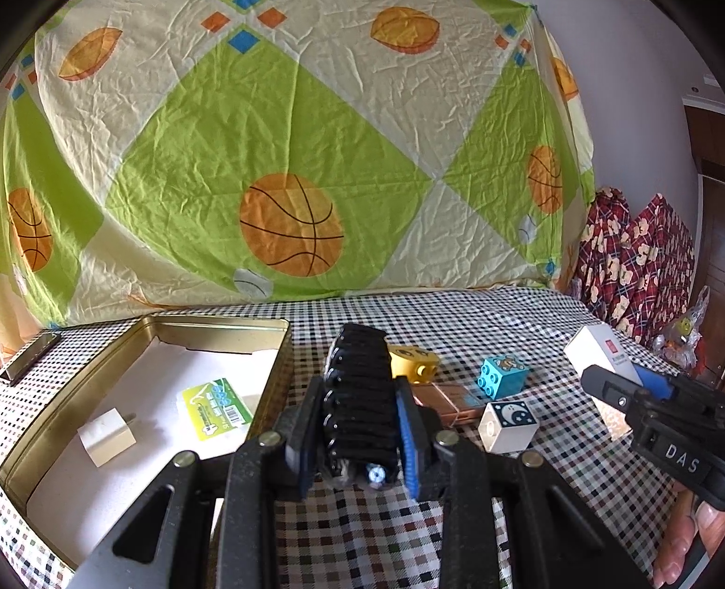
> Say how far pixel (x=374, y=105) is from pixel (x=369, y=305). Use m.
0.324
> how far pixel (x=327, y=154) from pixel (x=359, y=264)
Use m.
0.179
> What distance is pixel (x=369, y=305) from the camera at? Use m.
0.465
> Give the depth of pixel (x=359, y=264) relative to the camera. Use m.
0.451
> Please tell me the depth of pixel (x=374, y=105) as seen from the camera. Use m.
0.368
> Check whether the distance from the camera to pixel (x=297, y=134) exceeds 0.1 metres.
Yes
